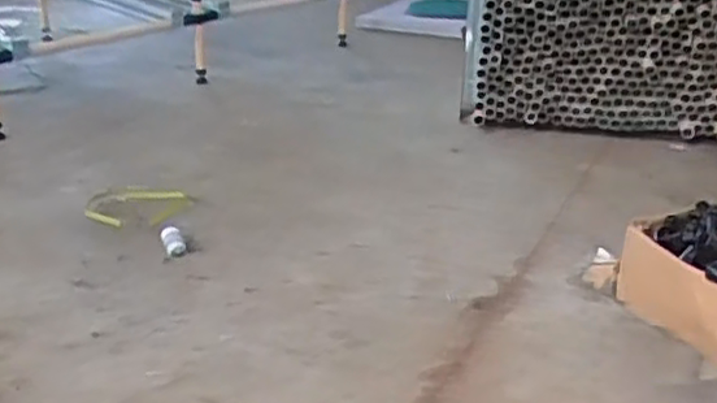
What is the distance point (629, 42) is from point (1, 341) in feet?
4.90

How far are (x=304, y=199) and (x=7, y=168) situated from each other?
655mm

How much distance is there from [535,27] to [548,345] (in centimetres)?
93.3

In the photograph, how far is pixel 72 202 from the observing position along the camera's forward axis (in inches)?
61.89

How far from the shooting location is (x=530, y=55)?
1.89 metres

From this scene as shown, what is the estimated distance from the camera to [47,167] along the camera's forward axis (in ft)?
5.77

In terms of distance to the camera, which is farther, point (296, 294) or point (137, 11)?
point (137, 11)

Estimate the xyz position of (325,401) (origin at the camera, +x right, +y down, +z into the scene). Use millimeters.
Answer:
(-43, 260, 1051)

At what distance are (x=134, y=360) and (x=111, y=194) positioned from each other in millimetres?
548

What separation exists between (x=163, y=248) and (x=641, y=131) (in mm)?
1184

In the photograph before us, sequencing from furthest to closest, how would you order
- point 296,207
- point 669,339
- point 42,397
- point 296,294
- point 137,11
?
point 137,11, point 296,207, point 296,294, point 669,339, point 42,397

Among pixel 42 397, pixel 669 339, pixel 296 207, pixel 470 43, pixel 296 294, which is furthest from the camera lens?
pixel 470 43

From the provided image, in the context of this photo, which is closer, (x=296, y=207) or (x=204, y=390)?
(x=204, y=390)

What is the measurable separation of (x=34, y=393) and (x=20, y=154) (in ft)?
2.88

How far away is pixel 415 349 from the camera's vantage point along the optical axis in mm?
1172

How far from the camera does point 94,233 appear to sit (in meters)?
1.43

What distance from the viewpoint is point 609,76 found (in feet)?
6.29

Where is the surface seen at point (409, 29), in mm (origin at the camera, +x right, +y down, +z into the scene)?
(183, -612, 2899)

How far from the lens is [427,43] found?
9.333ft

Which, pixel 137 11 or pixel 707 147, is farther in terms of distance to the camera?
pixel 137 11

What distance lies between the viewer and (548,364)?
3.721 ft

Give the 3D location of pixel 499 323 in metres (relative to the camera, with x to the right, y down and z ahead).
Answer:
(0.217, 0.187, 1.237)

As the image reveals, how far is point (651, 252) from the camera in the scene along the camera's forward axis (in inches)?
46.71
